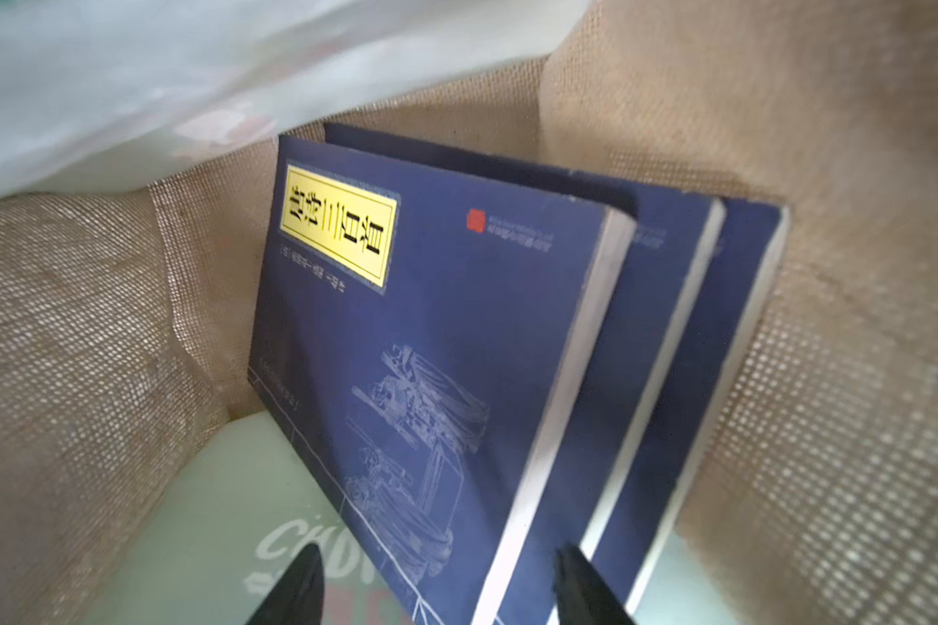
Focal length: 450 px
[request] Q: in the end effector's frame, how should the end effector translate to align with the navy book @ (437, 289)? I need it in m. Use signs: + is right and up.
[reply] -0.002, 0.031
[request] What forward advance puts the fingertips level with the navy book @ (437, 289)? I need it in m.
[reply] 0.066
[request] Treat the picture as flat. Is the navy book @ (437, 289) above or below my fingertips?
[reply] above
